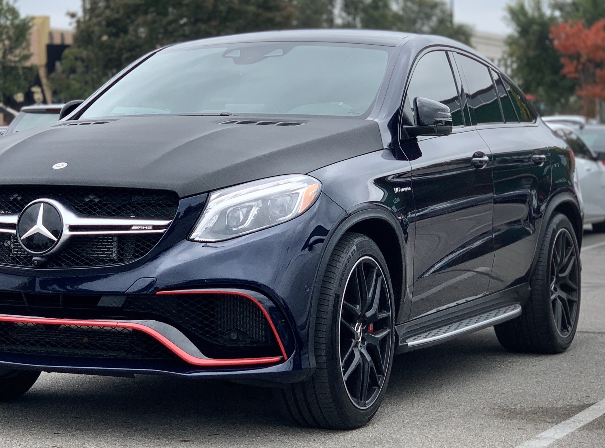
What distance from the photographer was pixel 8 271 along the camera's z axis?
4.72 m

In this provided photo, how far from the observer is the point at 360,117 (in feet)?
18.1

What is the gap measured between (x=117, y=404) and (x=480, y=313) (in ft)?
6.33

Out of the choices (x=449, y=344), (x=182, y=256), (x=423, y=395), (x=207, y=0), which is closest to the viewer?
(x=182, y=256)

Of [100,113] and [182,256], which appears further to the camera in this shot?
[100,113]

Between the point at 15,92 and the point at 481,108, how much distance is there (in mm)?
42418

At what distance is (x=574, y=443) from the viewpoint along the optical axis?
16.0 ft

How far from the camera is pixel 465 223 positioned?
6039 millimetres

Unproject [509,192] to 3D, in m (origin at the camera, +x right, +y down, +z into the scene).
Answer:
(1.10, -0.17, 6.61)

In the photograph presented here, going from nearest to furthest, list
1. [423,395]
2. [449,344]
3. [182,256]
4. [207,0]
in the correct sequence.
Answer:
[182,256] < [423,395] < [449,344] < [207,0]

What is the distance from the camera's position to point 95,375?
5796mm

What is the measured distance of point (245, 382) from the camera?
468cm

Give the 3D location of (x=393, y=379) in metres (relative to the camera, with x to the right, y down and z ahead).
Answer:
(0.46, 0.78, 6.27)

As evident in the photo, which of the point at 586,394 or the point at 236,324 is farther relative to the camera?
the point at 586,394

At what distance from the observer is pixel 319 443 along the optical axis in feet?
15.9

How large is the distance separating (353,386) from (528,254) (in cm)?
215

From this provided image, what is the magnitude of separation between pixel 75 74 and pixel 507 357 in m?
43.6

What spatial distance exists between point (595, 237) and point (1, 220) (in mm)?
12732

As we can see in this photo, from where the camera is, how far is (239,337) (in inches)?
183

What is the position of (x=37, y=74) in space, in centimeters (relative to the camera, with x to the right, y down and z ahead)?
(-1135, -642, 5244)

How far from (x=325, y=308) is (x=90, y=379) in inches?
75.3

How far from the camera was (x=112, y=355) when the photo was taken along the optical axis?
185 inches

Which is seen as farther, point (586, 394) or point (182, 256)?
point (586, 394)
